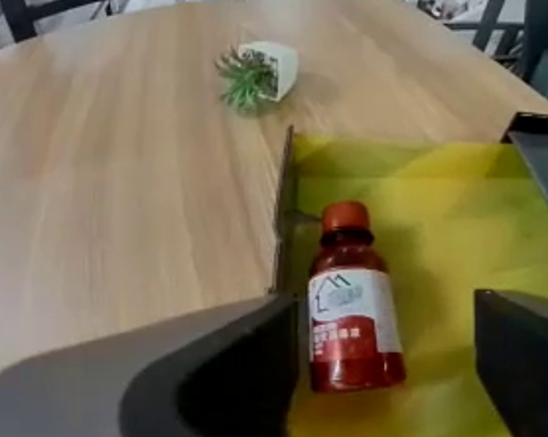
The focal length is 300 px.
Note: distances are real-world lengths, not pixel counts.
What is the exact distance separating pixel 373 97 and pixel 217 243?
0.221 meters

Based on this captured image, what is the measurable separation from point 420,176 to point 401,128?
0.236ft

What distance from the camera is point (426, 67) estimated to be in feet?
1.076

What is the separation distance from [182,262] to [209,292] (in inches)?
1.18

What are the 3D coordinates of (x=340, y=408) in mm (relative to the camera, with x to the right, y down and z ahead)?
(29, 105, 154)

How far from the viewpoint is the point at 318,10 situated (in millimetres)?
445

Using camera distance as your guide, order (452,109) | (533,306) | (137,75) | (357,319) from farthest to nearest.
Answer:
(137,75) → (452,109) → (357,319) → (533,306)

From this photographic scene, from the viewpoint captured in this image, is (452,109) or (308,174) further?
(452,109)

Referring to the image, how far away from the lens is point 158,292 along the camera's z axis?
21.0cm

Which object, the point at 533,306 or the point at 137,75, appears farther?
the point at 137,75

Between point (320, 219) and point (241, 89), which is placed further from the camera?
point (241, 89)

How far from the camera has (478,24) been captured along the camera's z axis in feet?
2.467

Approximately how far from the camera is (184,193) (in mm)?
250

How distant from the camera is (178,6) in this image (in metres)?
0.486

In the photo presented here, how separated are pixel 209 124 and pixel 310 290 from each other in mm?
200

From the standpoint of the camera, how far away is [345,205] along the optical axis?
0.581 ft

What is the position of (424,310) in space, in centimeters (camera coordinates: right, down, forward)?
(8.9, 6.2, 17.1)

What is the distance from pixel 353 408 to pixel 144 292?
0.482 feet

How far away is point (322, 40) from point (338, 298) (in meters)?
0.379

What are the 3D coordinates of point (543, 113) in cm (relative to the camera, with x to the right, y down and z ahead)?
(34.4, -12.9, 26.2)

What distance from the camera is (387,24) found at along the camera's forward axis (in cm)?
41.1

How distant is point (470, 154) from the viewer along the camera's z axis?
196mm

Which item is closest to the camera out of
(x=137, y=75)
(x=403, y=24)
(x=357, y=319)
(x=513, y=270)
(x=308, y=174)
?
(x=357, y=319)
